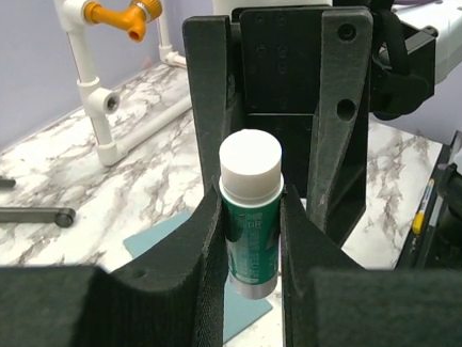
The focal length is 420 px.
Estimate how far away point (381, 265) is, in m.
0.616
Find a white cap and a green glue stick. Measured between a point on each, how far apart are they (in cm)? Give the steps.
White cap: pixel (251, 154), depth ≈ 11.8 cm
Green glue stick: pixel (251, 183), depth ≈ 11.5 cm
Difference across the image ≈ 0.8 cm
Depth difference = 11.8 − 11.5 = 0.3 cm
Total distance = √(difference across the image² + depth difference²) = √(0.8² + 0.3²) = 0.9 cm
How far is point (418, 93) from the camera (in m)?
0.318
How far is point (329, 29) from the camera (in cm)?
17.9
